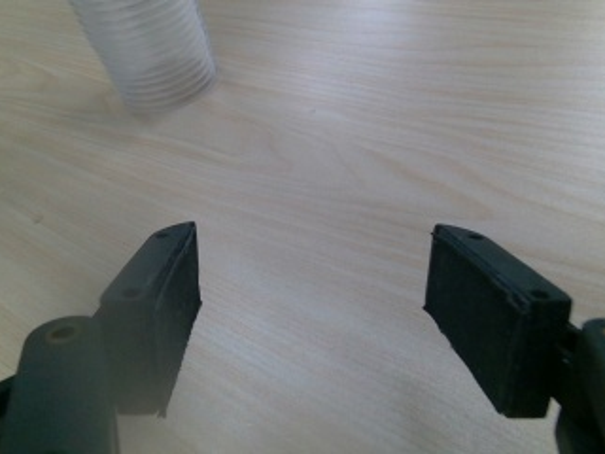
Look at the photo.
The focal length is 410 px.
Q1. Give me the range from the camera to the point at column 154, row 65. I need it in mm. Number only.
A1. 236

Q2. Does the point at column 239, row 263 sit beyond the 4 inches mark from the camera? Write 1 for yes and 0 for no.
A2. 1

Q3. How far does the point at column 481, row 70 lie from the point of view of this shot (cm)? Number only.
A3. 23.9

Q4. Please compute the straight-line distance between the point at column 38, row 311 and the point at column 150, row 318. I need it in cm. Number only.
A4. 14.2

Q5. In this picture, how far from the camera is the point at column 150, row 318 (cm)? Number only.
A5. 6.7

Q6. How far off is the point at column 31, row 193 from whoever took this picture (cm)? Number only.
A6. 22.5

